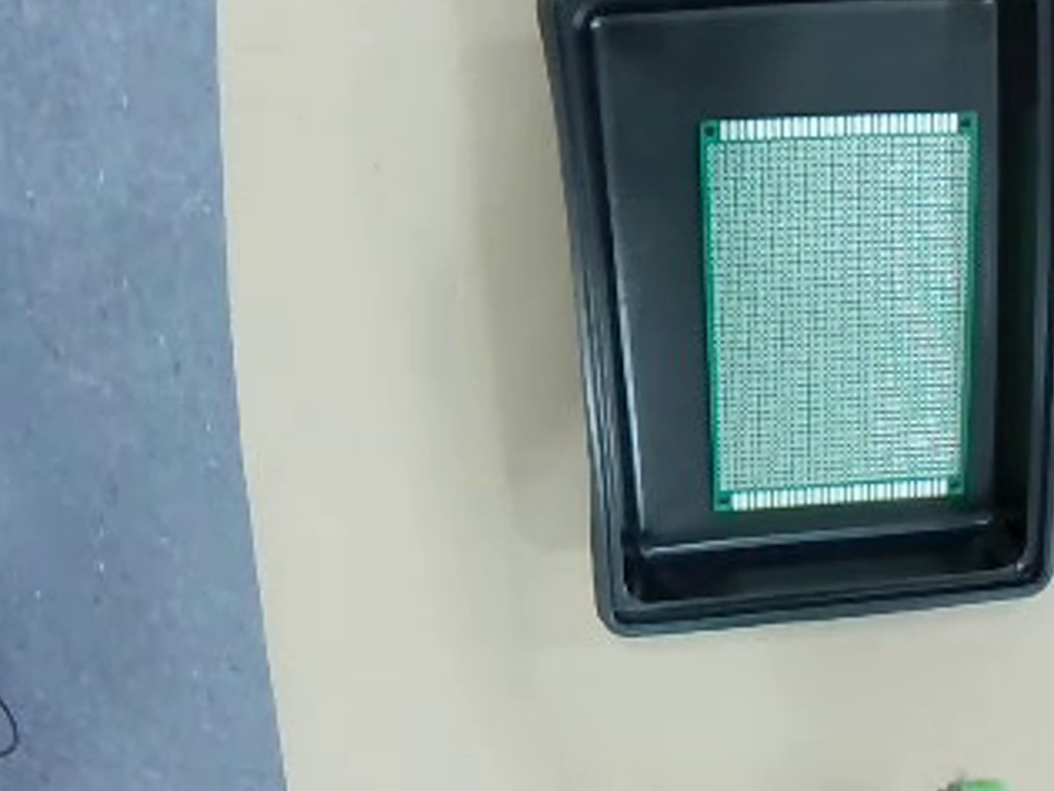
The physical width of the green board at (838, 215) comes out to 8.0 centimetres.
